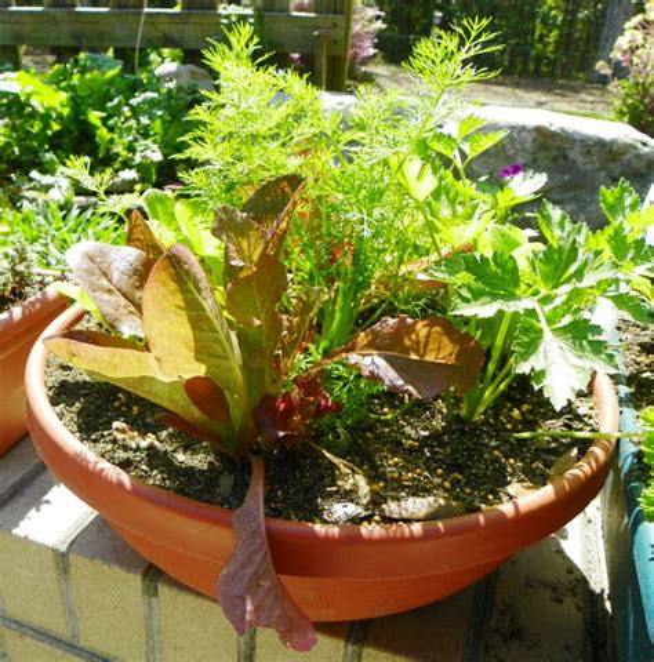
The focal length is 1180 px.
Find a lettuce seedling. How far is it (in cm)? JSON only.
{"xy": [240, 362], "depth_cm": 83.0}
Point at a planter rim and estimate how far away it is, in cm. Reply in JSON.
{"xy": [312, 528], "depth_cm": 76.7}
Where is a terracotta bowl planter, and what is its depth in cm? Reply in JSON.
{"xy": [318, 549], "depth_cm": 76.5}
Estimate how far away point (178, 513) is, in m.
0.78
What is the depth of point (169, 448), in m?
0.87
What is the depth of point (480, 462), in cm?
86.7
